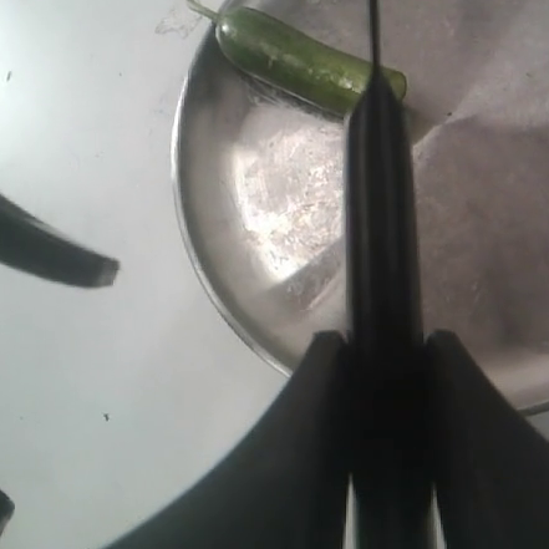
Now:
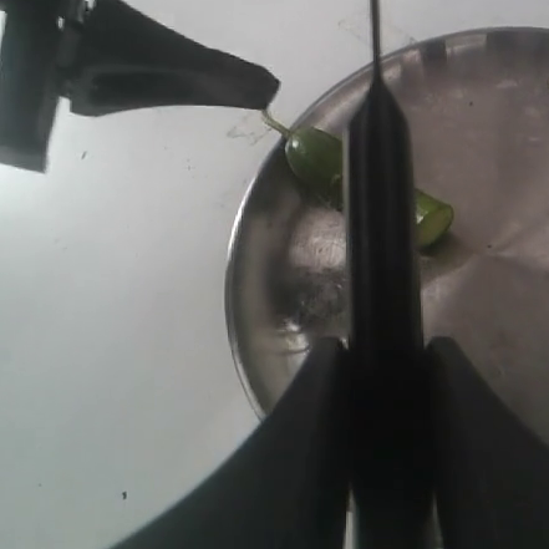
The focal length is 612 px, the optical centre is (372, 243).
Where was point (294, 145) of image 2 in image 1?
[224, 28]
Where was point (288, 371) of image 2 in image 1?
[254, 273]
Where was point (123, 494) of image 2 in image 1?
[105, 416]
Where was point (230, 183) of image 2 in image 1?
[166, 85]
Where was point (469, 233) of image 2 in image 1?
[427, 101]
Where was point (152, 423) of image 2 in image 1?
[123, 345]
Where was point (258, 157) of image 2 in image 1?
[191, 52]
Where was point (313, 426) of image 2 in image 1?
on the gripper
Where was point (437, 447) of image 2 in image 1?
on the gripper
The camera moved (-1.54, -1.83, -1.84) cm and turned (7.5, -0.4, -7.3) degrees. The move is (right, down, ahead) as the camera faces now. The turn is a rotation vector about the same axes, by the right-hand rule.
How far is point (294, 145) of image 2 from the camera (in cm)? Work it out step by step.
Match in image 1: (224, 28)
Lens distortion: small
With the camera's turn undone = (224, 28) rotated by (-7.5, 0.4, 7.3) degrees = (256, 99)
Disparity in y = 99 - 145 = -46 px
Pixels from centre = 99 - 243 = -144 px
Depth = (focal length × move down - pixels from centre × move ahead) / disparity = (612 × (-1.83) - (-144) × (-1.84)) / (-46) = (-1119.96 - 264.96) / (-46) = -1384.92 / (-46) = 30.1 cm
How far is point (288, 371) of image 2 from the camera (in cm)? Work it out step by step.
Match in image 1: (254, 273)
Lens distortion: small
With the camera's turn undone = (254, 273) rotated by (-7.5, 0.4, 7.3) degrees = (249, 339)
Disparity in x = 249 - 288 = -39 px
Pixels from centre = 249 - 372 = -123 px
Depth = (focal length × move right - pixels from centre × move ahead) / disparity = (612 × (-1.54) - (-123) × (-1.84)) / (-39) = (-942.48 - 226.32) / (-39) = -1168.8 / (-39) = 30.0 cm
